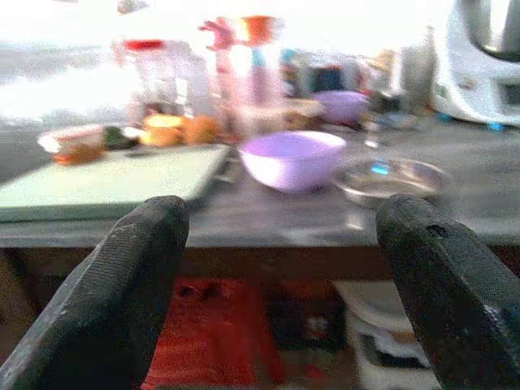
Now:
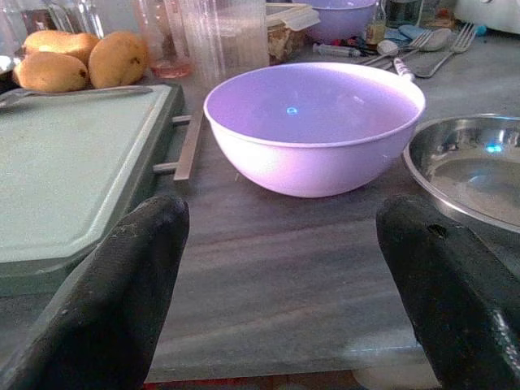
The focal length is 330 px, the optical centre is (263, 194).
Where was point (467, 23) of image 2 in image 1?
[439, 113]
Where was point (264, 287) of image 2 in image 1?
[257, 217]
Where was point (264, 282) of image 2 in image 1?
[257, 216]
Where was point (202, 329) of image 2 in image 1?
[228, 227]
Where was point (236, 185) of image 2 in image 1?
[254, 187]
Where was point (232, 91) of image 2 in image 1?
[257, 142]
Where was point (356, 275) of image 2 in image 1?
[298, 215]
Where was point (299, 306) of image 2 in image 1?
[270, 222]
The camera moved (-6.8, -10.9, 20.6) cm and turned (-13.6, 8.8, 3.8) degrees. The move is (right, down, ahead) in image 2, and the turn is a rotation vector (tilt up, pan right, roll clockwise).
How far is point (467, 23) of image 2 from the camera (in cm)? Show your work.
Match in image 1: (439, 113)
Lens distortion: small
Without the rotation = (439, 113) rotated by (13.6, -8.8, -3.8) degrees = (383, 21)
Parallax in x = 383 - 467 = -84 px
Pixels from centre = 383 - 263 = 120 px
Depth = (focal length * move right - pixels from centre * move ahead) / parallax = (330 * (-6.8) - 120 * 20.6) / (-84) = (-2244 - 2472) / (-84) = -4716 / (-84) = 56.1 cm
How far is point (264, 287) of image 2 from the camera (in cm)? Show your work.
Match in image 1: (257, 217)
Lens distortion: small
Without the rotation = (257, 217) rotated by (13.6, -8.8, -3.8) degrees = (204, 140)
Parallax in y = 140 - 287 = -147 px
Pixels from centre = 140 - 194 = -54 px
Depth = (focal length * move down - pixels from centre * move ahead) / parallax = (330 * (-10.9) - (-54) * 20.6) / (-147) = (-3597 - (-1112.4)) / (-147) = -2484.6 / (-147) = 16.9 cm
